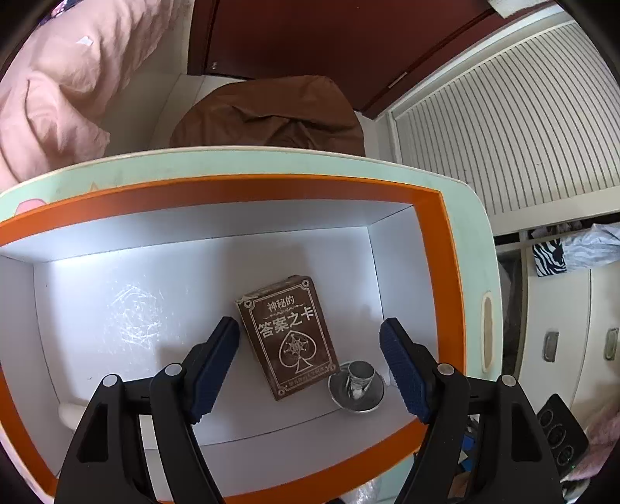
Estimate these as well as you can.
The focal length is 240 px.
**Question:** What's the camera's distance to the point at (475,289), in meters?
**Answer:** 0.219 m

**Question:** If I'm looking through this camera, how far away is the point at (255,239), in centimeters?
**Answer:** 13.1 cm

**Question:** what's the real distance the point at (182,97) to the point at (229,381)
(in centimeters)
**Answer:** 88.2 cm

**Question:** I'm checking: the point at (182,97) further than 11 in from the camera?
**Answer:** yep

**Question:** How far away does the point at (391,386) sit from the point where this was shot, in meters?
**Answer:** 0.155 m

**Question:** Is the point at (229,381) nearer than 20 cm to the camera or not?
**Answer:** yep

